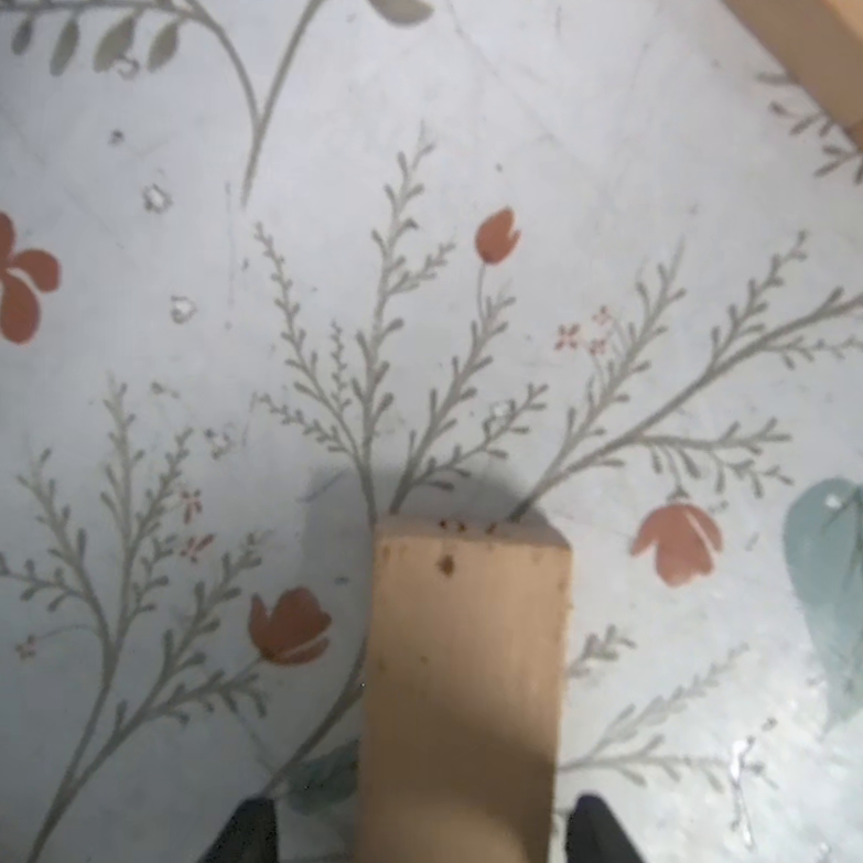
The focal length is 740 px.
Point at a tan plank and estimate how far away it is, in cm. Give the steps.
Location: (470, 585)
Endpoints: (359, 796), (551, 809)
Apparent size = √((551 - 359)² + (809 - 796)²) = 192 px
Actual size ≈ 2.2 cm
Depth = focal length · actual size / apparent size = 740 · 2.2 / 192 = 8.5 cm
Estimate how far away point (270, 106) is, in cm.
9.9
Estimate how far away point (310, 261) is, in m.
0.10
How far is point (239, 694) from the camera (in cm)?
10.3
